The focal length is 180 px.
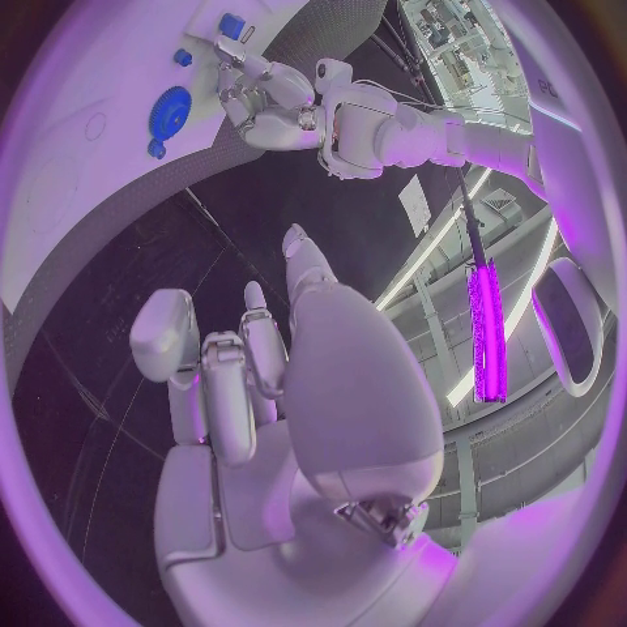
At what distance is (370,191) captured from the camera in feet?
3.038

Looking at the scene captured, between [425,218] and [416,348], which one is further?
[416,348]

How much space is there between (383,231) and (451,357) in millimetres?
2204

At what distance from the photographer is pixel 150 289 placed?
20.97 inches

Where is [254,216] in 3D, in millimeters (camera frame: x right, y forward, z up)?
(-294, 869, 415)

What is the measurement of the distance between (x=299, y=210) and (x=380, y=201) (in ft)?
1.670

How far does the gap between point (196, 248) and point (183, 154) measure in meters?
0.594

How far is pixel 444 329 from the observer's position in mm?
2256

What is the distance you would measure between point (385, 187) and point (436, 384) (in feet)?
7.627

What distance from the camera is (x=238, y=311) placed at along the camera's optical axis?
2.618ft

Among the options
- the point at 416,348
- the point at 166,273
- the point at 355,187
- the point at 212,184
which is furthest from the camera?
the point at 416,348

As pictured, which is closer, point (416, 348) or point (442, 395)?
point (442, 395)

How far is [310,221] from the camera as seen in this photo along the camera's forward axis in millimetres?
943

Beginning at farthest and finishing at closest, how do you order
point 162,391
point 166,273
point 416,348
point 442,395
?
1. point 416,348
2. point 442,395
3. point 166,273
4. point 162,391

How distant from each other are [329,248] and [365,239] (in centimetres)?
23.7

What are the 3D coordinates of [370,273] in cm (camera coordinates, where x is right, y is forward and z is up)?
(41.9, 114.6, 21.1)

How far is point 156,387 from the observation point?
1.578 feet

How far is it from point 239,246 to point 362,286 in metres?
0.812

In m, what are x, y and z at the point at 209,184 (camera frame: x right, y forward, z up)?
(-0.521, 0.747, 0.537)

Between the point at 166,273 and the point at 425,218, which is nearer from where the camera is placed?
the point at 166,273

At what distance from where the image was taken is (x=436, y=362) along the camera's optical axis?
7.172 ft

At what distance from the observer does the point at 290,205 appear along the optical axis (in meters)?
0.889

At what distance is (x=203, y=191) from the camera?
2.460 feet
